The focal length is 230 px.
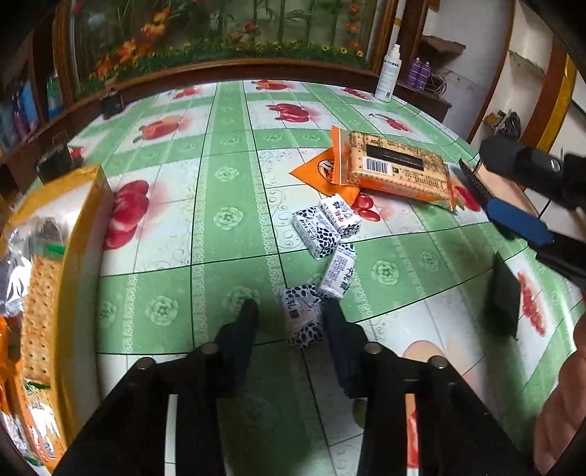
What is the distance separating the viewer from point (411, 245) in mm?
171

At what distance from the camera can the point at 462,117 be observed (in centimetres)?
102.3

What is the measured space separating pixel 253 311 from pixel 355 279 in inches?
2.87

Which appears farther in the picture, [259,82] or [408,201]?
[259,82]

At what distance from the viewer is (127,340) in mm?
103

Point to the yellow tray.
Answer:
(78, 234)

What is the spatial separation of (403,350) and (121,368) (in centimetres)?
17.7

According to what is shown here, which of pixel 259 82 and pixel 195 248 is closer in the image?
pixel 195 248

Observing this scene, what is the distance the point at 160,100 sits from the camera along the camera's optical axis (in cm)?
35.1

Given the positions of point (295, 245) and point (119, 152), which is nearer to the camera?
point (295, 245)

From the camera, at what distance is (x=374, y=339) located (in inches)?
4.86

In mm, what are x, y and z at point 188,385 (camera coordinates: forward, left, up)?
(57, 33, -45)

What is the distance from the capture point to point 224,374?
7.0cm

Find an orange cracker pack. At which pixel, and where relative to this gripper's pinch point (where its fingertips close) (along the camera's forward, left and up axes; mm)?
[397, 168], offset (44, -94, 103)

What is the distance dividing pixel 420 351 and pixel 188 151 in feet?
0.95

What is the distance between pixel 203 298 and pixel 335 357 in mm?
85

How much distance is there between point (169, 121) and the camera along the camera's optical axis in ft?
0.91

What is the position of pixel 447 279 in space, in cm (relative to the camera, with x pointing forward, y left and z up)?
(15.4, -13.0, -2.8)

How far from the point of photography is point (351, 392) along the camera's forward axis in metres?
0.07
